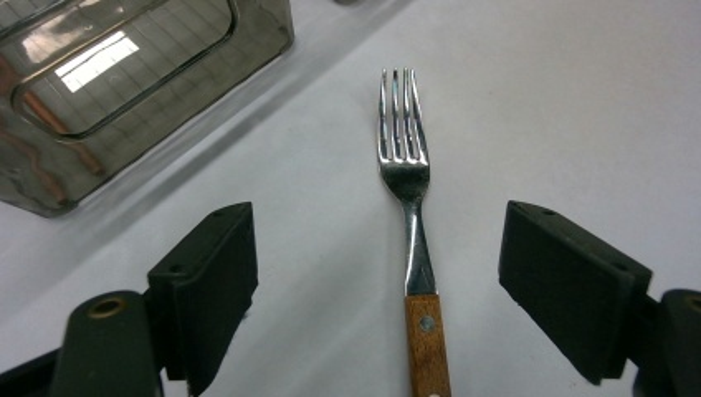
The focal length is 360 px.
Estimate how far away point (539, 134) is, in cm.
18.0
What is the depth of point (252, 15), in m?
0.159
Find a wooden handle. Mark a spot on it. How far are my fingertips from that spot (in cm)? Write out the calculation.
Where the fingertips would meet: pixel (380, 222), depth ≈ 11.4 cm
Wooden handle: pixel (422, 305), depth ≈ 14.1 cm
Forward = object depth − fingertip depth = 14.1 − 11.4 = 2.7 cm
Right of the fingertips ≈ 1.9 cm
Down from the fingertips ≈ 3.4 cm
Distance = √(forward² + right² + down²) = √(2.7² + 1.9² + 3.4²) = 4.7 cm
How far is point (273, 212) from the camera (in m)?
0.163
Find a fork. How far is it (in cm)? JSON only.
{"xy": [402, 153], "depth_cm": 17.4}
